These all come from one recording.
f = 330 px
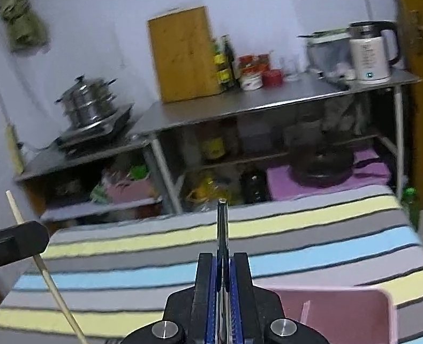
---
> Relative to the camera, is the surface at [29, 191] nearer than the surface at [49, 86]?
yes
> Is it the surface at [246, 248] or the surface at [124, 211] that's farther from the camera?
surface at [124, 211]
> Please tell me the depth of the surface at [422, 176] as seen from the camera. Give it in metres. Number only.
1.37
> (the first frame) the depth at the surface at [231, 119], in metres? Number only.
1.61
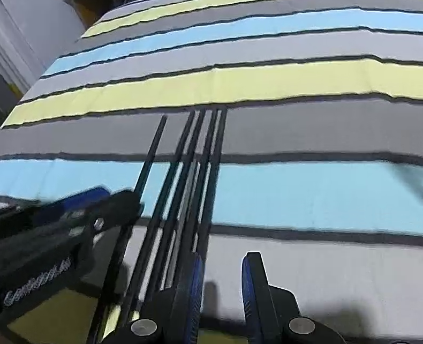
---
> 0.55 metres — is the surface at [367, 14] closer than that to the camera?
yes
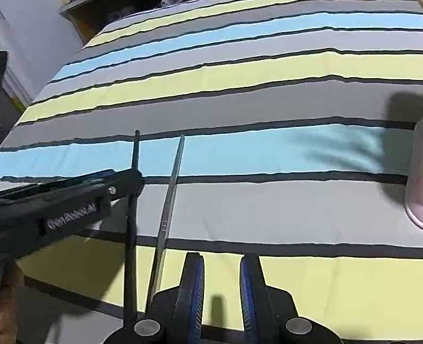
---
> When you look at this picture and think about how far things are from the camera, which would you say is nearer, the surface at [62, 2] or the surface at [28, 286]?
surface at [28, 286]
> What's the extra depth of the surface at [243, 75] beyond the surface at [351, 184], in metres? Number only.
0.12
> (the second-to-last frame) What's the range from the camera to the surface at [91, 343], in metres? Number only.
0.16
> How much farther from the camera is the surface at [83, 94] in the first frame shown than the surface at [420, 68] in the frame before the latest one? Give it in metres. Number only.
1.17
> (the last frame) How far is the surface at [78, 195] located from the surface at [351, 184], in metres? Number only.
0.16
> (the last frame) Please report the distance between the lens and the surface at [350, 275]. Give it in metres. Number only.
0.15
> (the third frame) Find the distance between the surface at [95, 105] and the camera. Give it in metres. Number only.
0.37
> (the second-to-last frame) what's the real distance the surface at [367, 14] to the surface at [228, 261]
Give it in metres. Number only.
0.28
